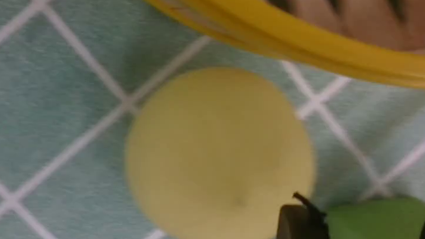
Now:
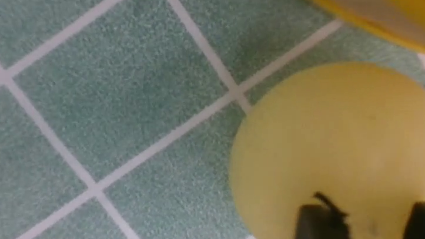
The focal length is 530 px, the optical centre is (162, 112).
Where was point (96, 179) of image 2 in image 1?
[11, 191]
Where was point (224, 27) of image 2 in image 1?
[110, 46]
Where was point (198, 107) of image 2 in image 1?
[96, 118]
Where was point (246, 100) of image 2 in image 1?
[137, 109]
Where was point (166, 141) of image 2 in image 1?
[70, 151]
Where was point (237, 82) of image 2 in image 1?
[128, 94]
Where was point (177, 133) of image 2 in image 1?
[79, 143]
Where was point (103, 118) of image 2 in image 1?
[11, 135]
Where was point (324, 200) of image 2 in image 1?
moved
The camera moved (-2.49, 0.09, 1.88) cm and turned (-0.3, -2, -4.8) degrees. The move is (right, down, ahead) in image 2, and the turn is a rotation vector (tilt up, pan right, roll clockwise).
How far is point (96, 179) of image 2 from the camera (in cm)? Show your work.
In image 1: (11, 191)
Lens distortion: small
Corrected for the turn = (11, 191) rotated by (0.3, 2, 4.8) degrees = (25, 175)
Disparity in x = 25 - 96 = -71 px
Pixels from centre = 25 - 162 = -137 px
Depth = (focal length · move right - pixels from centre · move ahead) / disparity = (530 · (-2.49) - (-137) · 1.88) / (-71) = (-1319.7 - (-257.56)) / (-71) = -1062.14 / (-71) = 15.0 cm
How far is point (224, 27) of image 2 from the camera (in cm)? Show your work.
In image 1: (110, 46)
Lens distortion: small
Corrected for the turn = (110, 46) rotated by (0.3, 2, 4.8) degrees = (134, 40)
Disparity in x = 134 - 224 = -90 px
Pixels from centre = 134 - 162 = -28 px
Depth = (focal length · move right - pixels from centre · move ahead) / disparity = (530 · (-2.49) - (-28) · 1.88) / (-90) = (-1319.7 - (-52.64)) / (-90) = -1267.06 / (-90) = 14.1 cm
